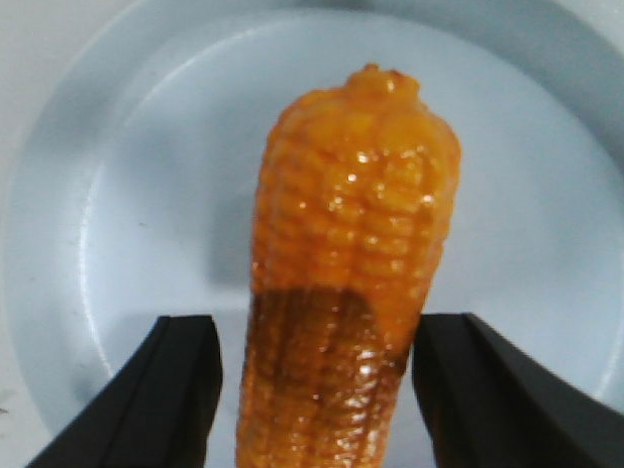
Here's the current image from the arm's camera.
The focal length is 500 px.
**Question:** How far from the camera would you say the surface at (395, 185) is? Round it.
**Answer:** 9 cm

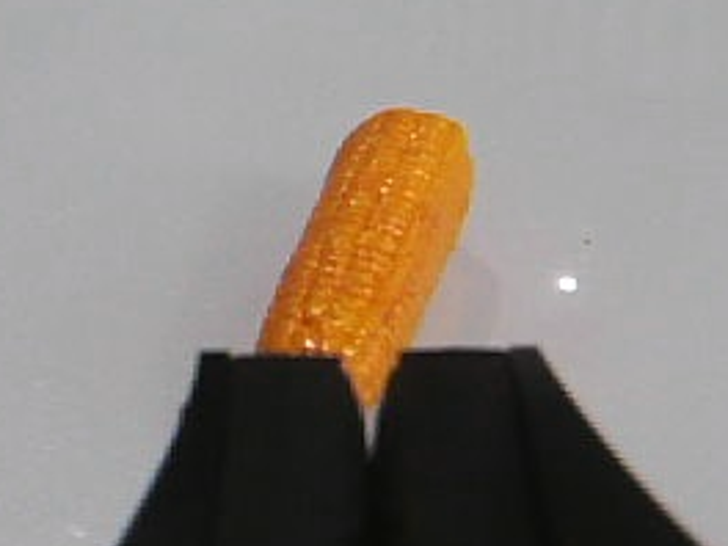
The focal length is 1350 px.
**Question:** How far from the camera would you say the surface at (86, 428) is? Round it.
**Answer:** 38 cm

